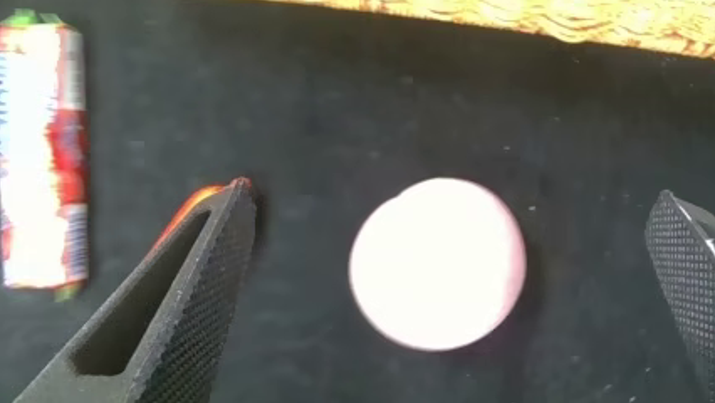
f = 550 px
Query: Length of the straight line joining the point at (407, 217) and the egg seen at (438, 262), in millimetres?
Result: Roughly 22 mm in a straight line.
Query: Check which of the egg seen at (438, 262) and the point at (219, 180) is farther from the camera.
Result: Looks like the point at (219, 180).
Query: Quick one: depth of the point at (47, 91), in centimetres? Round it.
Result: The camera is 28 cm from the point at (47, 91).
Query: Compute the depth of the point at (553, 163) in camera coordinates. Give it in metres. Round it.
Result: 0.23 m from the camera.
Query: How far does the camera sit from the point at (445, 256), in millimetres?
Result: Around 211 mm.
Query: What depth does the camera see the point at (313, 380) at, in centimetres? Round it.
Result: 26 cm.
